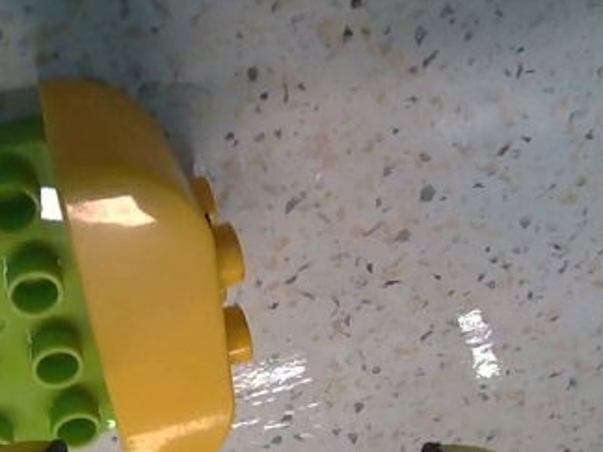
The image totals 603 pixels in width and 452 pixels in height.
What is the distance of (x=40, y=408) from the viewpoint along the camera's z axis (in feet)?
0.420

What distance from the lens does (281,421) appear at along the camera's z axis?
169 millimetres

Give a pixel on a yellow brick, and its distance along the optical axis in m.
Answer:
[138, 289], 0.098 m

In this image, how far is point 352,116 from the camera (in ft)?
0.439

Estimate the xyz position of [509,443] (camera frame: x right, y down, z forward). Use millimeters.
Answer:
(57, 60, 207)

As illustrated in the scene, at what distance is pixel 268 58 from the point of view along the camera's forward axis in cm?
12.2

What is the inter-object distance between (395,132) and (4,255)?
0.074 metres

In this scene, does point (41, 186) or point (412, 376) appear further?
point (412, 376)

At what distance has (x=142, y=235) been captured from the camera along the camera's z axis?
9.3 centimetres

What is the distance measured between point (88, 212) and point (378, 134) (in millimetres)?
66

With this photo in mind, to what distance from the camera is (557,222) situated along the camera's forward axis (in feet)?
0.550

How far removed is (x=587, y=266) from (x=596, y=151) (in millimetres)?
32

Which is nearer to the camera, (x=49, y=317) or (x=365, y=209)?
(x=49, y=317)

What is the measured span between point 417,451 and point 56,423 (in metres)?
0.101

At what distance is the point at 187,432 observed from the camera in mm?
115

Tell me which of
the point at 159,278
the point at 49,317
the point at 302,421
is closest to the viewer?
the point at 159,278

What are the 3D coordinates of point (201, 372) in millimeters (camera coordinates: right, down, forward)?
(-15, 22, 110)

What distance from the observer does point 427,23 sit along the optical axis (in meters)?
0.130
